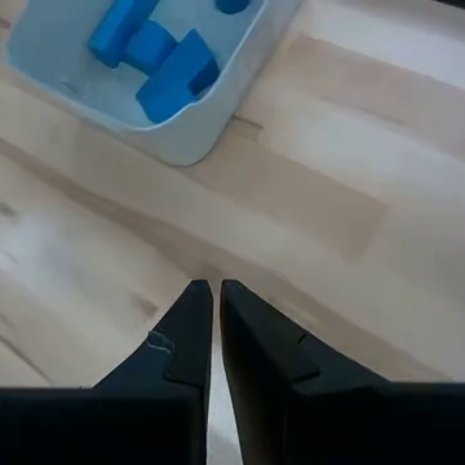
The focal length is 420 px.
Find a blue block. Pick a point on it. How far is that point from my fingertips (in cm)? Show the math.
Where the fingertips would meet: at (223, 302), depth ≈ 10.9 cm
Blue block: at (151, 44), depth ≈ 31.0 cm
Ahead = object depth - fingertip depth = 31.0 - 10.9 = 20.1 cm
Right of the fingertips ≈ -3.3 cm
Down from the fingertips ≈ -15.6 cm
Distance = √(ahead² + right² + down²) = √(20.1² + (-3.3)² + (-15.6)²) = 25.7 cm
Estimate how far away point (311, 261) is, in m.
0.27
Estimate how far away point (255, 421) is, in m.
0.08
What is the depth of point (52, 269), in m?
0.32
